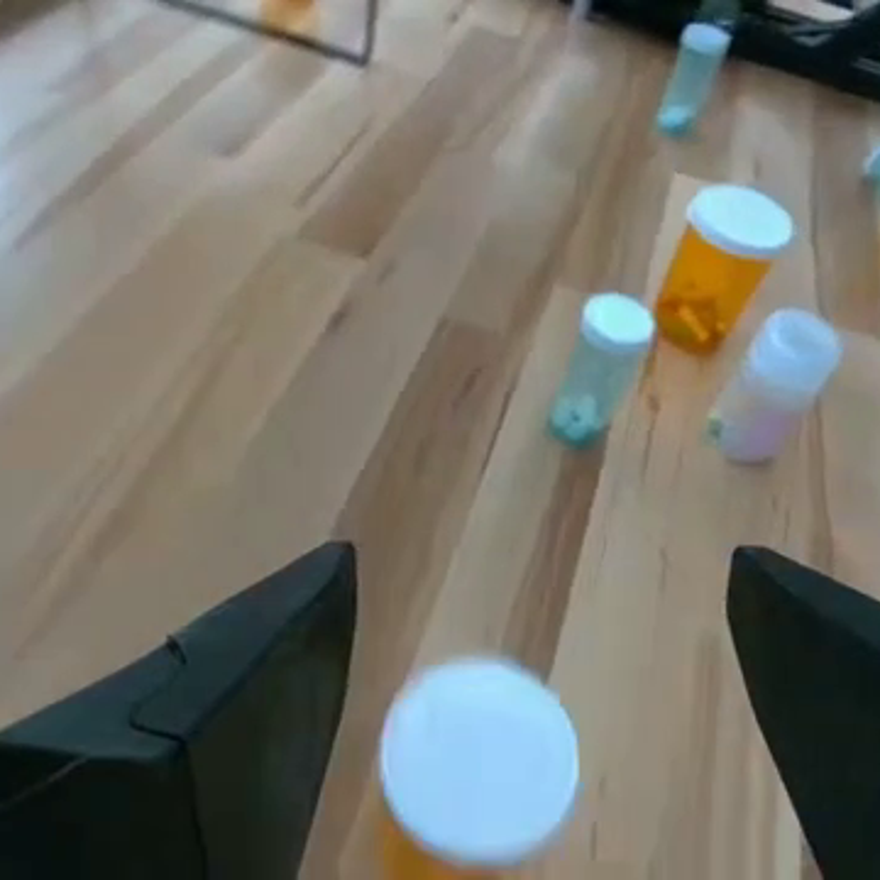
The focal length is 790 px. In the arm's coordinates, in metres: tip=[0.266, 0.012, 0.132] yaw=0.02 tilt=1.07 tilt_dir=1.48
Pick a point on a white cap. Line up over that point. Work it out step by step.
White cap: pixel (477, 749)
Going straight down, the gripper lands at: (464, 782)
Offset right in the picture ≈ 0.003 m
Offset up in the picture ≈ 0.007 m
Picture right, in the arm's axes = (cos(yaw), sin(yaw)) = (cos(0.02), sin(0.02)) = (1.000, 0.020)
Picture up, in the arm's axes = (-sin(yaw), cos(yaw)) = (-0.020, 1.000)
Move = offset right * picture right + offset up * picture up = 0.003 * (1.000, 0.020) + 0.007 * (-0.020, 1.000) = (0.003, 0.007) m
Goal = tip + move = (0.266, 0.012) + (0.003, 0.007) = (0.269, 0.019) m
Length of the move = sqrt(0.003^2 + 0.007^2) = 0.008 m
Lined up to begin with (within 0.02 m)? 0.008 < 0.02, so yes
